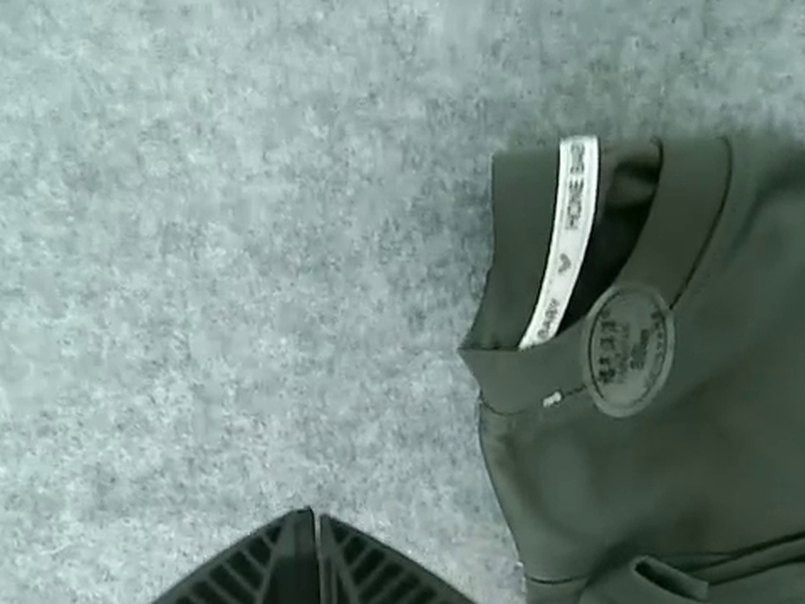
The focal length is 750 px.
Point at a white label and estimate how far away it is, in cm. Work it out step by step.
Location: (577, 153)
Endpoints: (544, 341), (585, 137)
Span in the image = sqrt((585 - 544)^2 + (341 - 137)^2) = 208 px
Real span: about 5.4 cm
Distance from the camera = focal length * real span / span in the image = 750 * 5.4 / 208 = 19.5 cm
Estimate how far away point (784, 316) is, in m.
0.217
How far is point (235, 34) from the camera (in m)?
0.235
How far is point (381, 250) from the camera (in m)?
0.237
